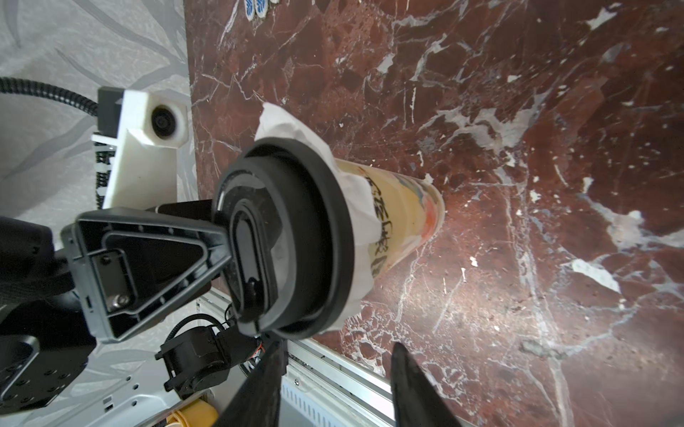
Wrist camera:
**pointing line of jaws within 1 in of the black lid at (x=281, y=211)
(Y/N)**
N.

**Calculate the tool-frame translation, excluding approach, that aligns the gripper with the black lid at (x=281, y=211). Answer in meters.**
The alignment correction needed for the black lid at (x=281, y=211) in the end effector's frame is 0.020 m left and 0.049 m up.

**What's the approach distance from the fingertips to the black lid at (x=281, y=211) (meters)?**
Along where the gripper points, the separation between its tips and the black lid at (x=281, y=211) is 0.017 m.

